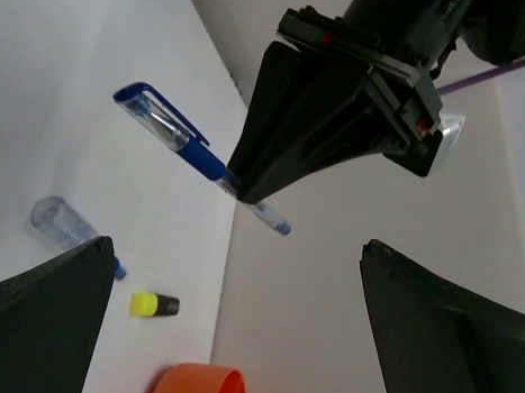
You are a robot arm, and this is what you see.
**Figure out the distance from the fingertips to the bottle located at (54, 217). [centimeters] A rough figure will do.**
26 centimetres.

